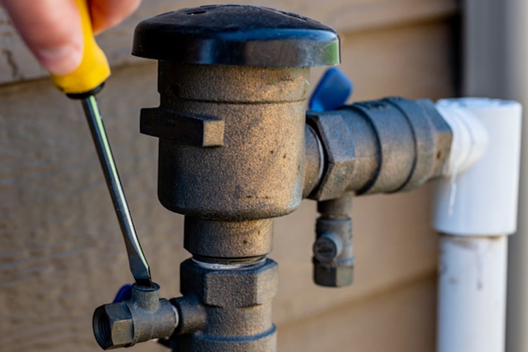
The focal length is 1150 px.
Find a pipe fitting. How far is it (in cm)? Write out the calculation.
Location: (381, 146)
Edge pixels: (324, 156), (451, 133)
Size in the image = √((451 - 324)² + (156 - 133)²) = 129 px
Physical size ≈ 6.1 cm
Depth = focal length × physical size / size in the image = 1150 × 6.1 / 129 = 54.4 cm
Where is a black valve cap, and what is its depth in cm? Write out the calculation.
Location: (236, 38)
Edge pixels: (134, 34), (337, 42)
Size in the image = √((337 - 134)² + (42 - 34)²) = 203 px
Physical size ≈ 7.9 cm
Depth = focal length × physical size / size in the image = 1150 × 7.9 / 203 = 44.8 cm
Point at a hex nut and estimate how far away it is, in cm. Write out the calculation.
Location: (231, 283)
Edge pixels: (181, 283), (276, 285)
Size in the image = √((276 - 181)² + (285 - 283)²) = 95 px
Physical size ≈ 4.0 cm
Depth = focal length × physical size / size in the image = 1150 × 4.0 / 95 = 48.4 cm
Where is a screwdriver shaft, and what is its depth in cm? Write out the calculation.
Location: (117, 193)
Edge pixels: (88, 96), (145, 285)
Size in the image = √((145 - 88)² + (285 - 96)²) = 197 px
Physical size ≈ 7.8 cm
Depth = focal length × physical size / size in the image = 1150 × 7.8 / 197 = 45.5 cm
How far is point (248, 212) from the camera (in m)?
0.465
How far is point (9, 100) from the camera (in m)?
0.589
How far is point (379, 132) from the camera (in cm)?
54.3
